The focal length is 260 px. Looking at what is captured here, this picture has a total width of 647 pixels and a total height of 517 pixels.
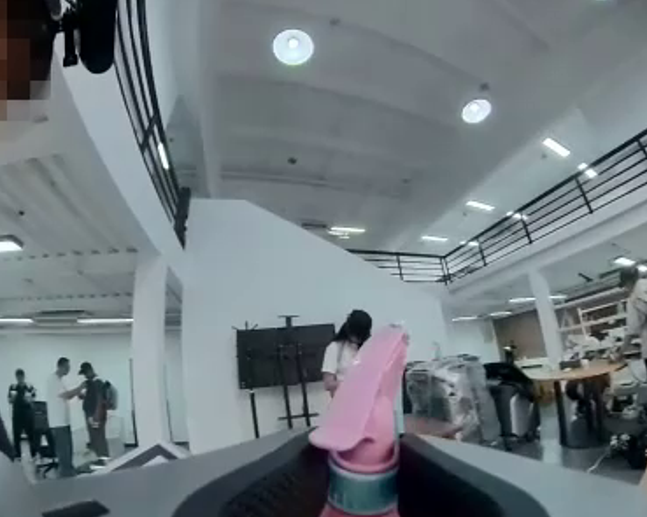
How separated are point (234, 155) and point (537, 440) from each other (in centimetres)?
573.0

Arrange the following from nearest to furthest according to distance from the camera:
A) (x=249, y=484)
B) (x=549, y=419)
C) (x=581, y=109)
(x=249, y=484)
(x=549, y=419)
(x=581, y=109)

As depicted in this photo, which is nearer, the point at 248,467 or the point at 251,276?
the point at 248,467

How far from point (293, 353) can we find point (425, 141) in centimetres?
392.4

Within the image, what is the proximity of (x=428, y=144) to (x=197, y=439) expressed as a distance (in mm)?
5378

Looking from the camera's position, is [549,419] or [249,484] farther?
[549,419]

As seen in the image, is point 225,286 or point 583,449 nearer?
point 583,449

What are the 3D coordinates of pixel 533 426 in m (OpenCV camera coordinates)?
(2.136, 1.685, 1.844)

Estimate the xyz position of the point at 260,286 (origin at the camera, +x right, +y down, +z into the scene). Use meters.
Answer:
(-0.783, 0.334, 3.269)

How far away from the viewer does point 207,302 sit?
120.44 inches

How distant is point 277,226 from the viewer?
12.191 ft

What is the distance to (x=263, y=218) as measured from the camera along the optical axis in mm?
3730

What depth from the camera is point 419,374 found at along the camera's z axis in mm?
2029

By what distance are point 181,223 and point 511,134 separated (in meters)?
5.275

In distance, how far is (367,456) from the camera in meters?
0.083

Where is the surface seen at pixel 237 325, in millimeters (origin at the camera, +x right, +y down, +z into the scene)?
(-1018, 754, 3013)

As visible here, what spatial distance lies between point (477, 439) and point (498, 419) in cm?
35.9

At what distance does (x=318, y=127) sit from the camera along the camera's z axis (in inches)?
160.00

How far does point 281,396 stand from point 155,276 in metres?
1.881

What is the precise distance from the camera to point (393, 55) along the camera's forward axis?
3122 millimetres

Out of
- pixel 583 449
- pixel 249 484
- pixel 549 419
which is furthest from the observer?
pixel 549 419

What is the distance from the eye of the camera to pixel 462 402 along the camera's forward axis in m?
1.908

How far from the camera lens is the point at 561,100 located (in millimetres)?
2986
